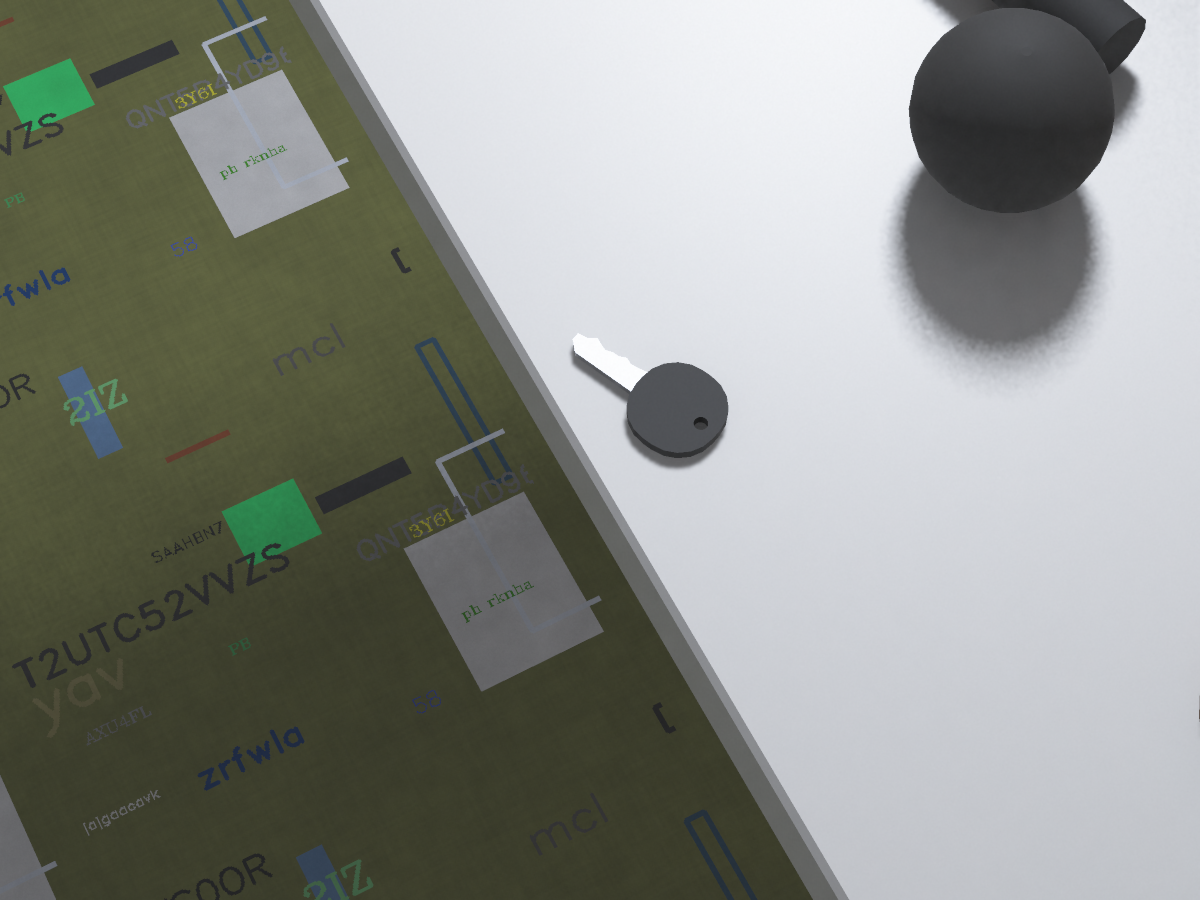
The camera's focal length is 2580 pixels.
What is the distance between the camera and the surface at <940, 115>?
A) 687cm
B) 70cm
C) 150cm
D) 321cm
B) 70cm

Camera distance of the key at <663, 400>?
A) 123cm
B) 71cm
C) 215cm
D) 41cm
B) 71cm

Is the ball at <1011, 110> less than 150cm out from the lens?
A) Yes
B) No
A) Yes

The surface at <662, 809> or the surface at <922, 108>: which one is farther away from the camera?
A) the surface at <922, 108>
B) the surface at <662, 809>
B) the surface at <662, 809>

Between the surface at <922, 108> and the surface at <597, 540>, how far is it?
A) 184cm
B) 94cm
B) 94cm

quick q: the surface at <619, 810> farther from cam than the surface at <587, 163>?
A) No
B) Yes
B) Yes

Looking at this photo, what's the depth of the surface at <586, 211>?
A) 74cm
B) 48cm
A) 74cm

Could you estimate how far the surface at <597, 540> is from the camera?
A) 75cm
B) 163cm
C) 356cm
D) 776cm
B) 163cm

